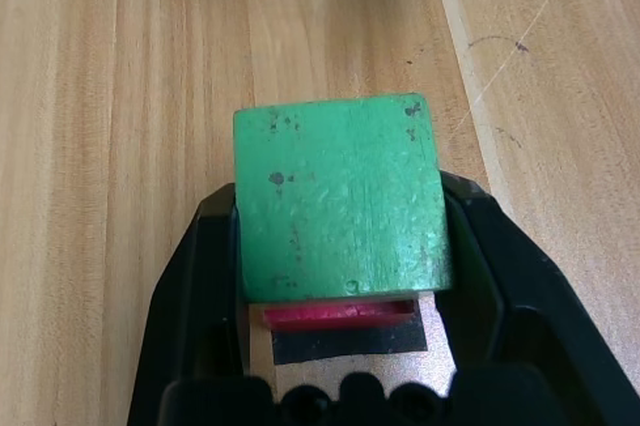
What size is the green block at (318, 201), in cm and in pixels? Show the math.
Real size ≈ 4.0 cm
Opposite edges: (238, 208), (441, 191)
Size in the image = √((441 − 238)² + (208 − 191)²) = 204 px
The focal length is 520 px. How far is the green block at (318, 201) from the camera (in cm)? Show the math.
Distance from the camera = focal length × real size / size in the image = 520 × 4.0 / 204 = 10.2 cm
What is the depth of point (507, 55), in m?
0.20
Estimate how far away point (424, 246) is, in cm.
9.8
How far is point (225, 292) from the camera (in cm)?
8.5
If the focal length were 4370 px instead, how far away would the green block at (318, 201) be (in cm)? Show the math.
Distance from the camera = focal length × real size / size in the image = 4370 × 4.0 / 204 = 85.7 cm
